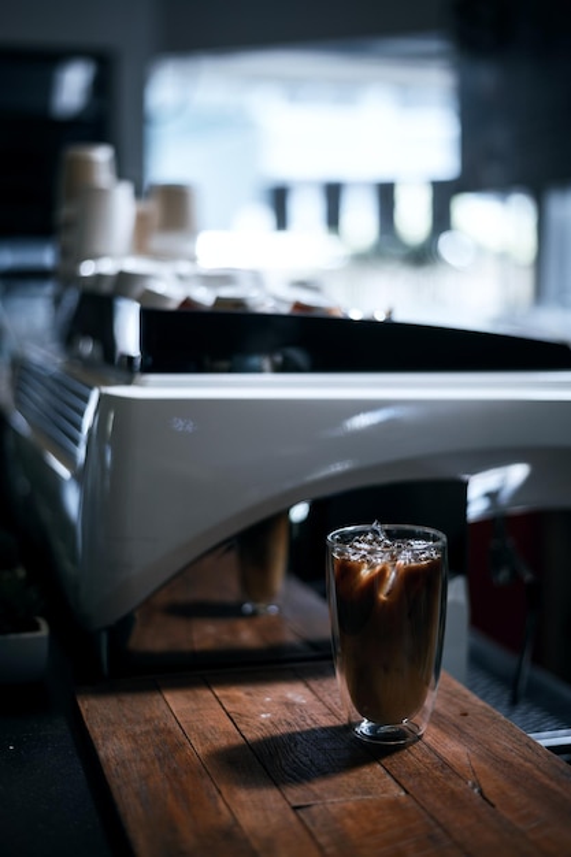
In camera coordinates, the glass of iced coffee @ [388, 626] has a depth of 1.29 m.
In this image, the depth of the glass rim is roughly 1.35 m.
In camera coordinates, the surface at [363, 427] has a depth of 1.43 m.
